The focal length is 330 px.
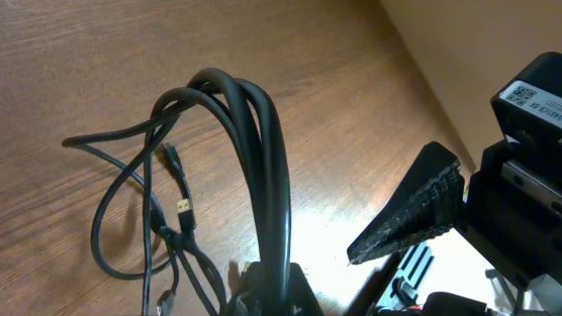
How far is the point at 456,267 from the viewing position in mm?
636

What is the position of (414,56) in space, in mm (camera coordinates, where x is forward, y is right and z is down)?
(796, 324, -247)

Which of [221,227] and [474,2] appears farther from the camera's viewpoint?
[474,2]

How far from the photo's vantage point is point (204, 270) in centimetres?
37.1

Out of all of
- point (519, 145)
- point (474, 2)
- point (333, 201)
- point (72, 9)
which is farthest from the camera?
point (474, 2)

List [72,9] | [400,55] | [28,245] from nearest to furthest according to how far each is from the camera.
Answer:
[28,245]
[72,9]
[400,55]

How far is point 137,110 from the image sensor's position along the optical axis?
38.1 centimetres

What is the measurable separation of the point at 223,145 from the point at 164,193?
10.1cm

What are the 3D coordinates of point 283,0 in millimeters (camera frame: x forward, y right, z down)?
(588, 4, -281)

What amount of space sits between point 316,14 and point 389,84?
214 millimetres

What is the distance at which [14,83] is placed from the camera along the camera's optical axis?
320 millimetres

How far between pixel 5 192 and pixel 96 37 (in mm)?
195

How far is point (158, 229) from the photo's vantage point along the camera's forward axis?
1.159 ft

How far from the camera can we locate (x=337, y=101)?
1.932 feet

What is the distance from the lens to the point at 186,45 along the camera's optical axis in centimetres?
44.5

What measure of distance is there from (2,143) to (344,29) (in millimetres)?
588

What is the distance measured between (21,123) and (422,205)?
359mm

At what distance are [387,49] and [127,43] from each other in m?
0.557

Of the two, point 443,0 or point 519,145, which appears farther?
point 443,0

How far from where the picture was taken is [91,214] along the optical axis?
0.324 m

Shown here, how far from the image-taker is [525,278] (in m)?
0.165

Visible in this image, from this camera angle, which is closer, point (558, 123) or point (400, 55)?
point (558, 123)

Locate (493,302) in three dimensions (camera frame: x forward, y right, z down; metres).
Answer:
(0.676, 0.446, 0.303)
